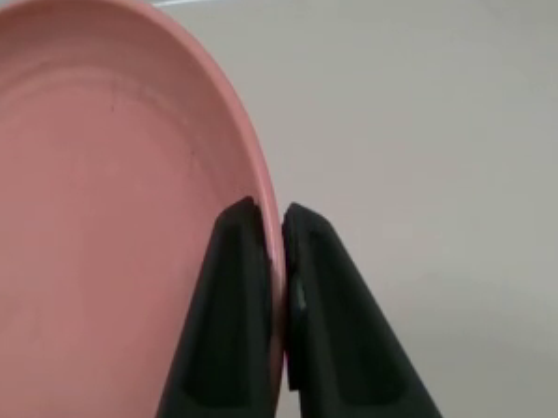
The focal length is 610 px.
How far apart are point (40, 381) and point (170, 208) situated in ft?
0.19

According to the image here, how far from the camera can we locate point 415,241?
0.37m

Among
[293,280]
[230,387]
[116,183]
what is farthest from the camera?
[116,183]

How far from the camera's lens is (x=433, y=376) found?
0.993ft

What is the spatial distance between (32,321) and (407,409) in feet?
0.38

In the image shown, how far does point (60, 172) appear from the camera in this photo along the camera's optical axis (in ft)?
0.52

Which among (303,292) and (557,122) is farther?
(557,122)

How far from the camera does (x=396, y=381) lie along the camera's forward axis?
8.1cm

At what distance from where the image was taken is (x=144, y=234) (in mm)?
144

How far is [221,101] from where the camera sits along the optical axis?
122mm

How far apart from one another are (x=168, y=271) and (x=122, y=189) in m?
0.03

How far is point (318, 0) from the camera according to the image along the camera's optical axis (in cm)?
60.8

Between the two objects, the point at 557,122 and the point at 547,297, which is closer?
the point at 547,297

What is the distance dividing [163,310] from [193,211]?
0.02 m

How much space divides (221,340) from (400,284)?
27.2 cm

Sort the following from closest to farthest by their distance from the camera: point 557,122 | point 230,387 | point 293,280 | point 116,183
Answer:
point 230,387
point 293,280
point 116,183
point 557,122

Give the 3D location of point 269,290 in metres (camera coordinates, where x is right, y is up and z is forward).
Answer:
(-0.002, -0.014, 0.102)

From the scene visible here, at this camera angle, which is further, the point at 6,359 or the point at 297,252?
the point at 6,359

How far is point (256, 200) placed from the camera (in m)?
0.11

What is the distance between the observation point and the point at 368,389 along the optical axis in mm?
82

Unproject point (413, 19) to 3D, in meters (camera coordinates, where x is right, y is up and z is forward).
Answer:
(0.115, 0.164, 0.548)

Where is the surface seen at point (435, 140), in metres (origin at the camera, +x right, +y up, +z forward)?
(0.106, 0.046, 0.431)

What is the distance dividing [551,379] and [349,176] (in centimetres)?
18.2
